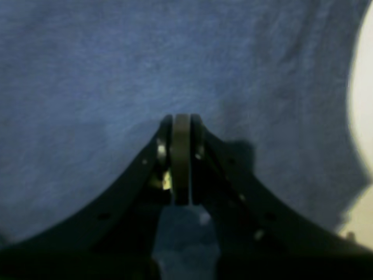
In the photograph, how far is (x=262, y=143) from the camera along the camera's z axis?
125mm

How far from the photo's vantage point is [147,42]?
133mm

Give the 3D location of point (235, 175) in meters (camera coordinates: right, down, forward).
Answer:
(0.017, 0.012, 0.074)

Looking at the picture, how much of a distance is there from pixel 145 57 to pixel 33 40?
8.0 cm

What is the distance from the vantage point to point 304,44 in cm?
11.6

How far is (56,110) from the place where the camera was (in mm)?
150

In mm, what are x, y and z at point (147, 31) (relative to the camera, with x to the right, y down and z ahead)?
(-23, -67, 133)

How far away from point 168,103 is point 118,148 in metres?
0.045

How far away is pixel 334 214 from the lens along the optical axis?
12.0 cm

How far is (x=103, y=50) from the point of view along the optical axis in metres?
0.139

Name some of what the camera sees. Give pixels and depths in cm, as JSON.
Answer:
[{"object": "cloth", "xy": [48, 78], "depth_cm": 14.8}]

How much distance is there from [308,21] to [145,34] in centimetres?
9.5

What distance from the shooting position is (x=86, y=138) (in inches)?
5.80

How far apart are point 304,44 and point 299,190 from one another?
8.4 cm

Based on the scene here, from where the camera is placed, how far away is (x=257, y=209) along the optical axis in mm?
59
